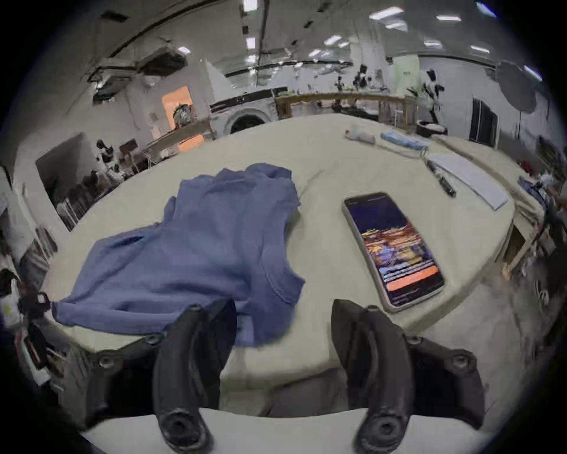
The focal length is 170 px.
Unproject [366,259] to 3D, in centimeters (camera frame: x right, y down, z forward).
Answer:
(8.4, 3.3, 15.6)

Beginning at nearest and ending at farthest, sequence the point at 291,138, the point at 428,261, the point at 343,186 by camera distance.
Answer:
the point at 428,261, the point at 343,186, the point at 291,138

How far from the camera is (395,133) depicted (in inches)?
17.11

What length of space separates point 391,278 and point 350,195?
141 mm

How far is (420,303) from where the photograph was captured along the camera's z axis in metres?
0.107

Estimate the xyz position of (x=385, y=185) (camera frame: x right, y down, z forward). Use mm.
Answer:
(168, -69, 238)

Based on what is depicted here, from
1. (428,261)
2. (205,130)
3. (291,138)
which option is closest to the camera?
(428,261)

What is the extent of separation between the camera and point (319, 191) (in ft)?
0.843

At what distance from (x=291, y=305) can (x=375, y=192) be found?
0.639ft

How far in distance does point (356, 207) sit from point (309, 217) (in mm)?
64

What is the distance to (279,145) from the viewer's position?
49.4cm

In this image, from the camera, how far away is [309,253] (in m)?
0.178

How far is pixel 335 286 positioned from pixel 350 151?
13.88 inches

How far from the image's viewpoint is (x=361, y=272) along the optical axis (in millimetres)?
147

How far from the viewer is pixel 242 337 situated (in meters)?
0.122

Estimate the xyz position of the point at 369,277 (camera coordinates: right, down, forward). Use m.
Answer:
(0.082, 0.048, 0.142)

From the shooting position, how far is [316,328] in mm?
121

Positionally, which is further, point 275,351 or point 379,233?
point 379,233

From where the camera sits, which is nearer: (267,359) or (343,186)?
(267,359)

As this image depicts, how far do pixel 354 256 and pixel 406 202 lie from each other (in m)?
0.126

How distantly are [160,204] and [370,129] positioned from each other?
76.7 centimetres

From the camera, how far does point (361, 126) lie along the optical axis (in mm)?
577

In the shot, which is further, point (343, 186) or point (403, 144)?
point (403, 144)
